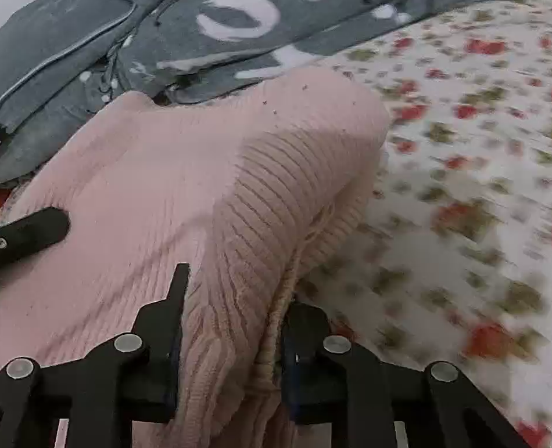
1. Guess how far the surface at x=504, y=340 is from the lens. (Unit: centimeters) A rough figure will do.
Depth: 12 cm.
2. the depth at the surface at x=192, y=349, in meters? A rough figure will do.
The camera is 0.08 m from the surface at x=192, y=349.
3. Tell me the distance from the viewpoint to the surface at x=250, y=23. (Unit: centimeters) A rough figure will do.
Its depth is about 35 cm.
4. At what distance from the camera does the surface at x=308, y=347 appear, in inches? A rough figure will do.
Depth: 3 in.
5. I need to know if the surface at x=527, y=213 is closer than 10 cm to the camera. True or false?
false
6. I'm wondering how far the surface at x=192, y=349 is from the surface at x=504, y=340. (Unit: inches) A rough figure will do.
Estimated: 5 in.
